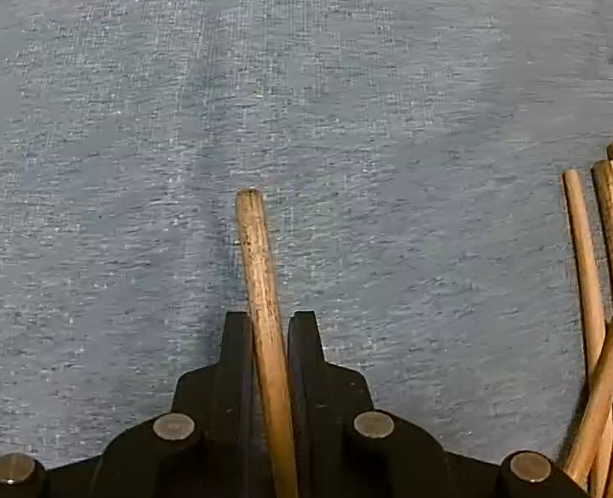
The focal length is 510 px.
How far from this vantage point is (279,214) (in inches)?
5.63

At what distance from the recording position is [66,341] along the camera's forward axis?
0.125 metres

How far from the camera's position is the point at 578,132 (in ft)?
0.541

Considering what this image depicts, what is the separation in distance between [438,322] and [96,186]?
105 mm

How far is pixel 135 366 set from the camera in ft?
0.416

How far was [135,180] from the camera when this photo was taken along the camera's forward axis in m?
0.140

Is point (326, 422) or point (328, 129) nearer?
point (326, 422)

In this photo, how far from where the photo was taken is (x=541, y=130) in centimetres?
16.3

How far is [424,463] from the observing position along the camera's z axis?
0.074 meters

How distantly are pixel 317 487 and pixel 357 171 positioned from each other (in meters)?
0.097

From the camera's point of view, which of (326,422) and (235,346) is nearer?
(326,422)

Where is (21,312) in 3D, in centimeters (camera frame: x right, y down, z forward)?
(-7.9, 1.9, 12.6)

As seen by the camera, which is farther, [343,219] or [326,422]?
[343,219]

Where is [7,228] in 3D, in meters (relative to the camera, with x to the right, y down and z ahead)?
(-0.087, -0.004, 0.131)

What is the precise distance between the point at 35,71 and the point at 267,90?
0.261ft

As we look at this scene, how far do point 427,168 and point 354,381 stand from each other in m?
0.077

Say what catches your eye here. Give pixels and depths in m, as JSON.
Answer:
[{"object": "blue cloth", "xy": [262, 2], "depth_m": 0.163}, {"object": "single chopstick", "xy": [262, 268], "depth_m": 0.131}]

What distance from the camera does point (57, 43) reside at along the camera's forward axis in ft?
0.491
